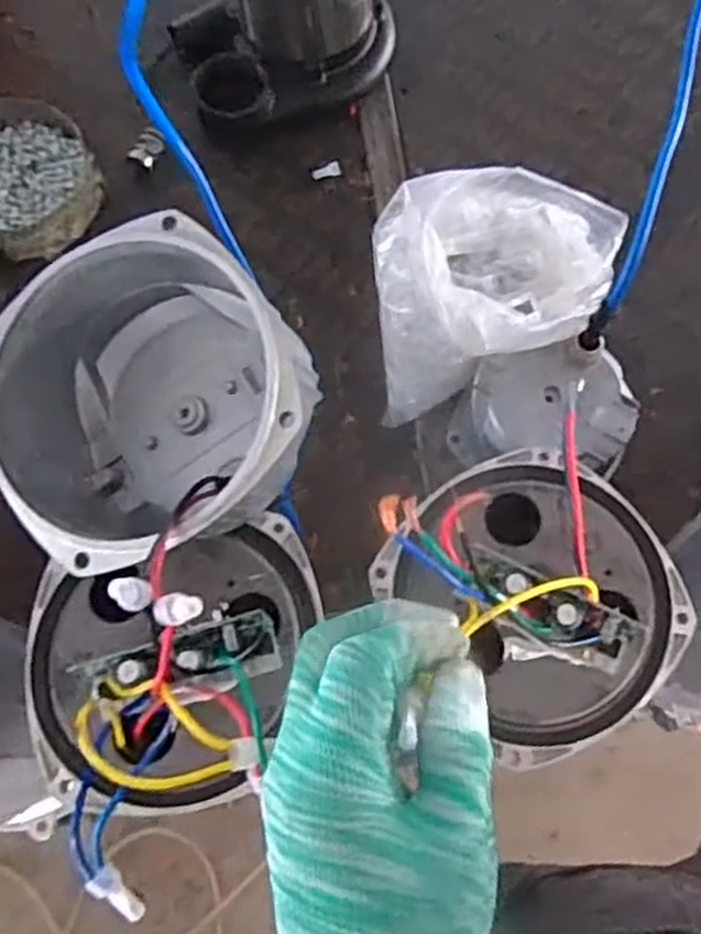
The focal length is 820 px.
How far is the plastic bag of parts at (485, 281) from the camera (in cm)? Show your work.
Opposite edges: (418, 176), (418, 419)
Real size ≈ 18.0 cm
Size in pixels = 419 − 176 = 243 px
Distance = focal length × real size / size in pixels = 820 × 18.0 / 243 = 60.7 cm
